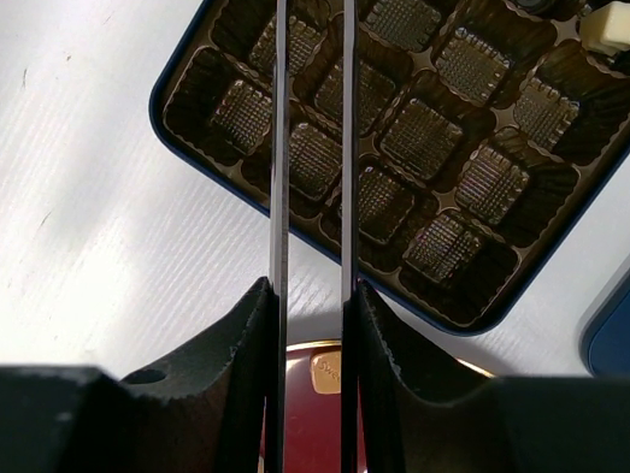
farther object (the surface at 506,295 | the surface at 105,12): The surface at 105,12
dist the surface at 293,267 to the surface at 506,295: 114 millimetres
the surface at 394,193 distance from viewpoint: 251 millimetres
